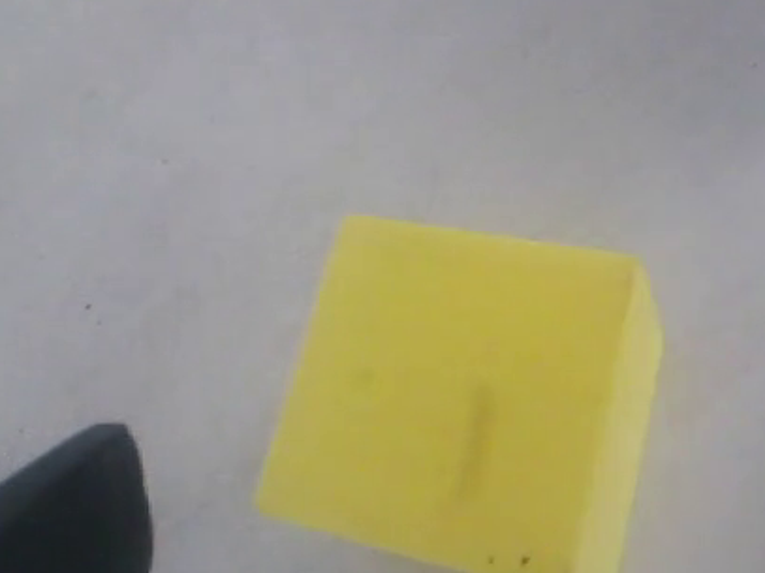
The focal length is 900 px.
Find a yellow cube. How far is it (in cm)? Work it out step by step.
Pixel: (463, 425)
Edges: (430, 560), (516, 239)
Apparent size = √((516 - 430)² + (560 - 239)²) = 332 px
Real size ≈ 5.8 cm
Distance from the camera = focal length · real size / apparent size = 900 · 5.8 / 332 = 15.7 cm
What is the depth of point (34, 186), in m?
0.288
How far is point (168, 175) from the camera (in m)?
0.276
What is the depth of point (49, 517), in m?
0.098
